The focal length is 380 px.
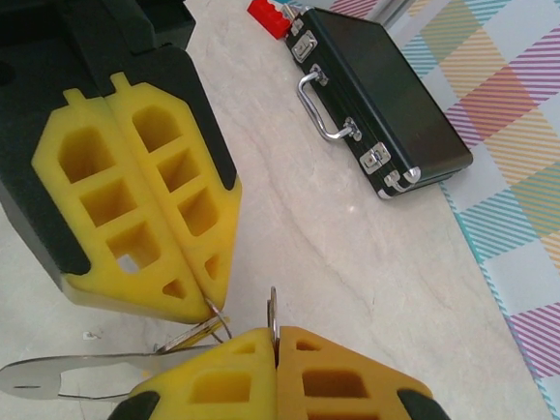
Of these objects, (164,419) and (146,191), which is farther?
(146,191)

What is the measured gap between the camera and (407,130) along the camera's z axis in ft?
1.69

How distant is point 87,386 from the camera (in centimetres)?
23.4

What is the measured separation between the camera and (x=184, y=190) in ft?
0.32

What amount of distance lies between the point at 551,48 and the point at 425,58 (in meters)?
0.21

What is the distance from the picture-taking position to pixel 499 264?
0.59 m

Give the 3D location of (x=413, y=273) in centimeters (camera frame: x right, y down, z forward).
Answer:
(16.7, 7.9, 48.1)

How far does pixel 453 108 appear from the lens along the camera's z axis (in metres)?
0.67

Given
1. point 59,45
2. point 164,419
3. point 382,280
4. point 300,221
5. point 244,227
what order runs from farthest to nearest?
point 382,280
point 300,221
point 244,227
point 59,45
point 164,419

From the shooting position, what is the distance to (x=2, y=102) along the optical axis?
3.00 inches

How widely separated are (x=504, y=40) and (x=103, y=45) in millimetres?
699

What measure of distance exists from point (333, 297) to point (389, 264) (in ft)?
0.36

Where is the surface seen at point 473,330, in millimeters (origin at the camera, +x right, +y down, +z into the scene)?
(249, 155, 493)

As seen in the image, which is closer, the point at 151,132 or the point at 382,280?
the point at 151,132

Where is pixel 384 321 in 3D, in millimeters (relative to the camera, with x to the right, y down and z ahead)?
(112, 120, 410)

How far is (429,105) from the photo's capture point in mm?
605

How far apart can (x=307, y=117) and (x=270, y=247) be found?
0.22 meters

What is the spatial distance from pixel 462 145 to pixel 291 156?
309 millimetres

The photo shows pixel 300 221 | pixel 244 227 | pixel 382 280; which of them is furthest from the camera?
pixel 382 280

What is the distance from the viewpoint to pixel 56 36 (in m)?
0.09

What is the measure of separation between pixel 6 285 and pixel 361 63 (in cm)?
49.1

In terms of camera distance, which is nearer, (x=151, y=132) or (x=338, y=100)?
(x=151, y=132)

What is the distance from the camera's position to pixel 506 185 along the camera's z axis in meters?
0.59
